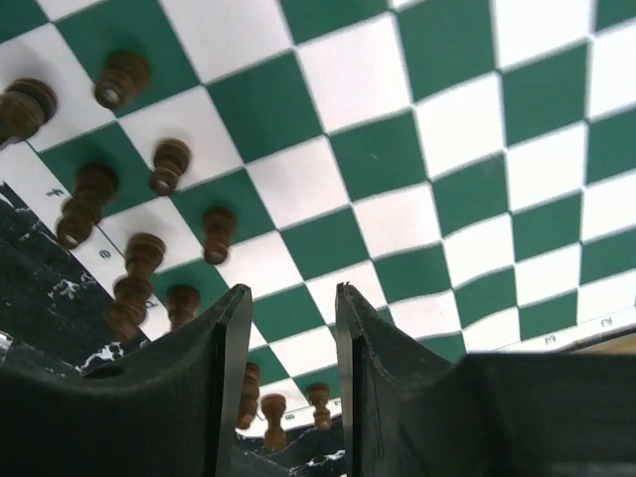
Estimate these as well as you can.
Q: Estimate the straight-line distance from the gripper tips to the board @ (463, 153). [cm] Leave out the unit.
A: 10.3
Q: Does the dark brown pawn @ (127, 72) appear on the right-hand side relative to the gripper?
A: nope
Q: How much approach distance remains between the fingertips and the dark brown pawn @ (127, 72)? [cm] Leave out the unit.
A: 5.7
